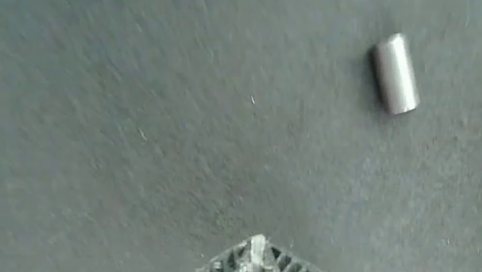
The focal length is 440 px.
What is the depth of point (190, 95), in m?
0.233
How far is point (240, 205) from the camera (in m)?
0.247
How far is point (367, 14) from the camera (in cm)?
22.2
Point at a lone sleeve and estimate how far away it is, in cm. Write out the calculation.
Position in the image: (395, 74)
Edges: (386, 37), (403, 112)
Size in the image = √((403 - 386)² + (112 - 37)²) = 77 px
Actual size ≈ 3.8 cm
Distance from the camera = focal length × actual size / size in the image = 440 × 3.8 / 77 = 21.7 cm
